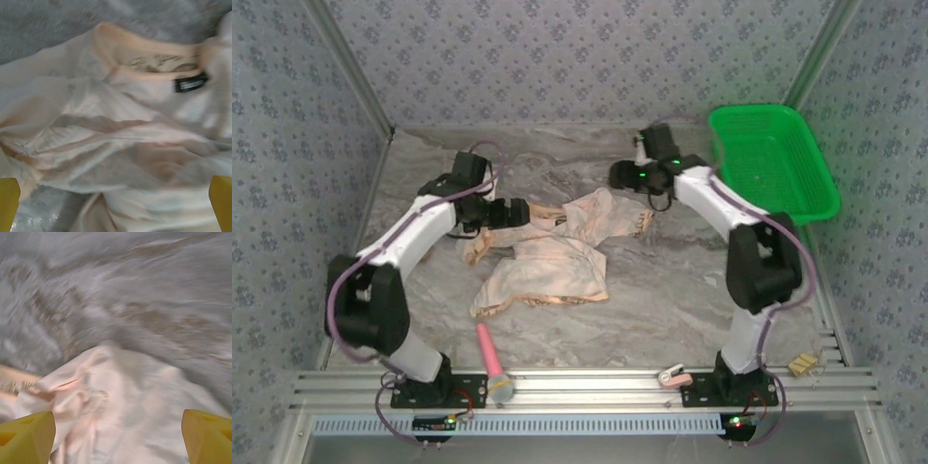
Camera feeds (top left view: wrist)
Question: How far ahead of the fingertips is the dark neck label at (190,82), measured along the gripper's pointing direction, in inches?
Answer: About 5.8 in

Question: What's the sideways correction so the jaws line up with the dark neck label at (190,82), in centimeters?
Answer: 9.0 cm right

